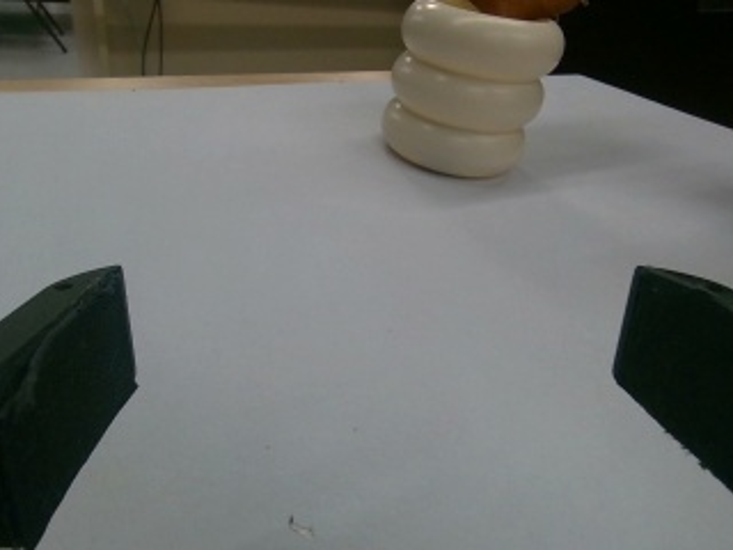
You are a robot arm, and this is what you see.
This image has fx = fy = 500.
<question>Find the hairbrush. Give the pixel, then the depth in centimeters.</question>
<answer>not visible</answer>
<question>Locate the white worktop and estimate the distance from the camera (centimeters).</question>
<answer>(271, 285), 21.9 cm</answer>
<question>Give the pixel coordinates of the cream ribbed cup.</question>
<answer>(470, 90)</answer>
